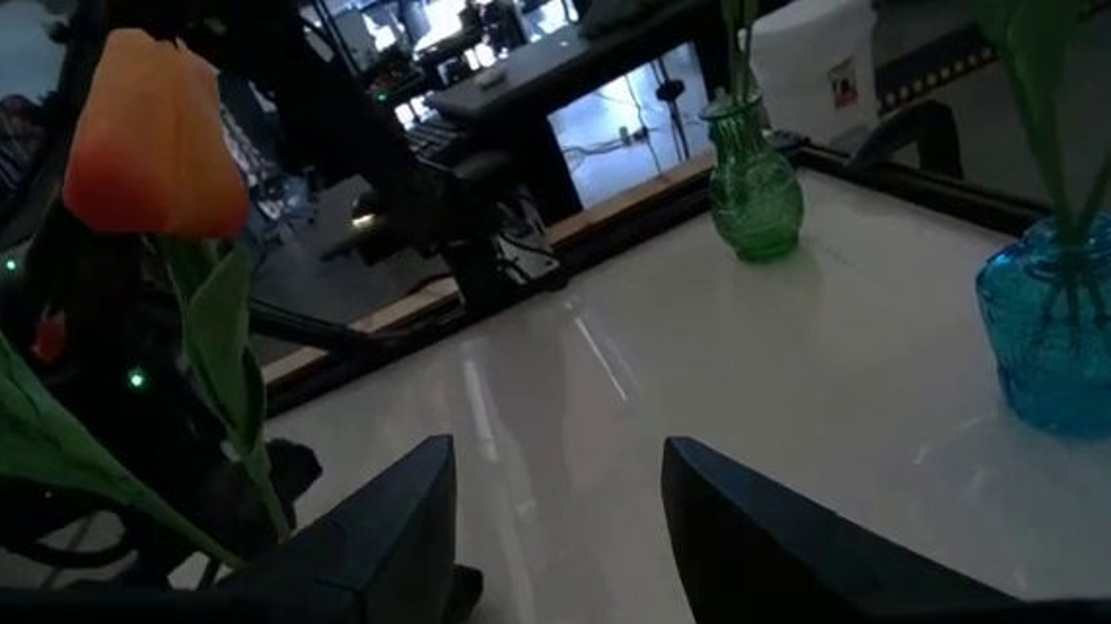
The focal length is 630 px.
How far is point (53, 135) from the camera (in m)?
0.350
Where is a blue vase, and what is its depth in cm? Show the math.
Location: (1047, 282)
Endpoints: (1049, 220), (1049, 430)
Apparent size = 430 - 220 = 210 px
Actual size ~ 10.1 cm
Distance = focal length * actual size / apparent size = 630 * 10.1 / 210 = 30.3 cm
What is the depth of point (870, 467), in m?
0.334
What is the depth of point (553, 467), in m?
0.442
